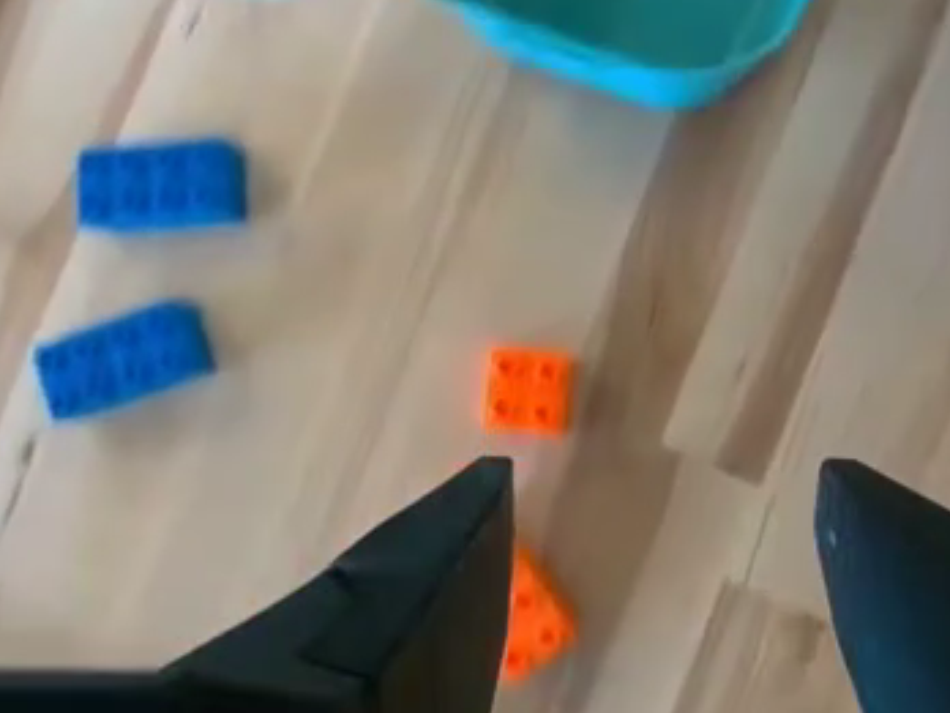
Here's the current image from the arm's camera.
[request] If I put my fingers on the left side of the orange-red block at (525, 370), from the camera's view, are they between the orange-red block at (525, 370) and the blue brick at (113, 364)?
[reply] Yes
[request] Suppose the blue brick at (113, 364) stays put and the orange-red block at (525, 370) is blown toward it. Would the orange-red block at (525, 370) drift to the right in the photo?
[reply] No
